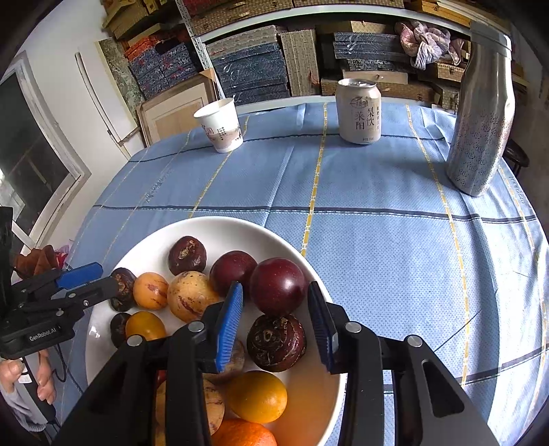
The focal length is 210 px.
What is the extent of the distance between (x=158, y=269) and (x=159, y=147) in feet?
1.36

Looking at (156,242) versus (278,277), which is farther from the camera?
(156,242)

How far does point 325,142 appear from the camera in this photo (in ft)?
0.96

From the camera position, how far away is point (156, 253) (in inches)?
8.10

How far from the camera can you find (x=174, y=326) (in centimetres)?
16.6

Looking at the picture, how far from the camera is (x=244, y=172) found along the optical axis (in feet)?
0.96

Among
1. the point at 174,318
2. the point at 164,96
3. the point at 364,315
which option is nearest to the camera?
the point at 364,315

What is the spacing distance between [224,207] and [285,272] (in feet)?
0.52

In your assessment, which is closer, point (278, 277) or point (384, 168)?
point (278, 277)

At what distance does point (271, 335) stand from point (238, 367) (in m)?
0.03

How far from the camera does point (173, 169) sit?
0.37m

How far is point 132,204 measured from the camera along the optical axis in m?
0.34

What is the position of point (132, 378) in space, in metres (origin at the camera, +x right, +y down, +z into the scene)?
(-0.044, 0.044, 0.042)

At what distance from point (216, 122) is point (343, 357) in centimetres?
34.3

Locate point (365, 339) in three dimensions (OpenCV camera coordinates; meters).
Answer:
(0.032, 0.038, 0.064)

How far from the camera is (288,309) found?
12.7 centimetres

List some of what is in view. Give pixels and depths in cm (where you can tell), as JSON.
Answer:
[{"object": "orange", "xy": [240, 434]}, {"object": "dark fruit", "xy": [124, 286], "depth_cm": 17.3}]

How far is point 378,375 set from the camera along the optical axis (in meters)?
0.05
